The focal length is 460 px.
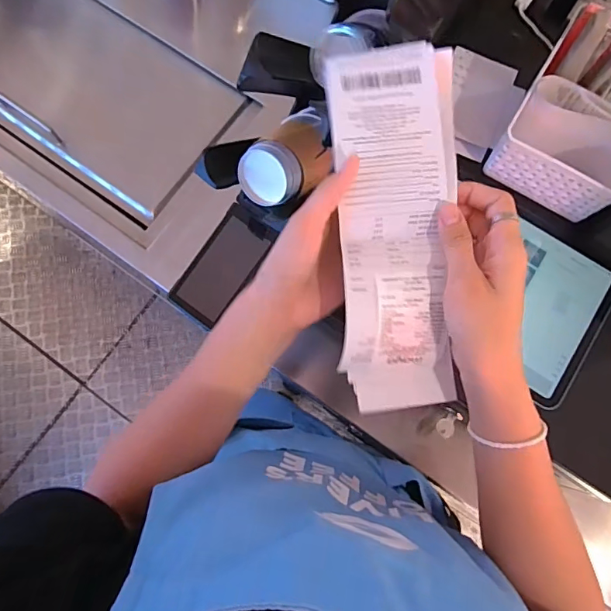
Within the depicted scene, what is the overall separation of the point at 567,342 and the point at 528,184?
173 mm

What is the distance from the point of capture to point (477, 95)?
539mm

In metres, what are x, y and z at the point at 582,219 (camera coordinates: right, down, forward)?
(0.300, -0.094, 0.496)

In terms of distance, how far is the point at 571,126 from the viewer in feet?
1.46

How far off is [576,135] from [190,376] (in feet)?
1.40

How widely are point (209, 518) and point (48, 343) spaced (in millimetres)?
1355

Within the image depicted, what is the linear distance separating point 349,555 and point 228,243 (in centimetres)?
42.6

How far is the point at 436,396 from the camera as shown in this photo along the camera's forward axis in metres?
0.37

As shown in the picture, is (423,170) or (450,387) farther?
(450,387)

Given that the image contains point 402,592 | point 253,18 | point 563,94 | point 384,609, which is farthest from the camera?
point 253,18

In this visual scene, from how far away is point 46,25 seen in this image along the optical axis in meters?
0.84

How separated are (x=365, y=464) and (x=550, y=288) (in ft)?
0.90

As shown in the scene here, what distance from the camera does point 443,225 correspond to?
328 mm

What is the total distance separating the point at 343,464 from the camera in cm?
48.8

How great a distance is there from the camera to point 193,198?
64.3 cm

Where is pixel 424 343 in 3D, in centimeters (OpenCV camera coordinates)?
(8.9, 2.8, 34.3)

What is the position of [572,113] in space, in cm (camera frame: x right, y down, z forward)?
(25.7, -18.5, 44.1)

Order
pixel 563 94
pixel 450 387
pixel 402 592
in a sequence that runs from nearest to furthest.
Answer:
pixel 402 592
pixel 450 387
pixel 563 94

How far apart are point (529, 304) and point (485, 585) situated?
30.6cm

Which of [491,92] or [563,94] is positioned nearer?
[563,94]

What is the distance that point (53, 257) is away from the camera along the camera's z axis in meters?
1.46

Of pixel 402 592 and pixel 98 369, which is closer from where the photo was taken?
pixel 402 592

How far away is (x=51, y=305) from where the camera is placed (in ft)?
4.74
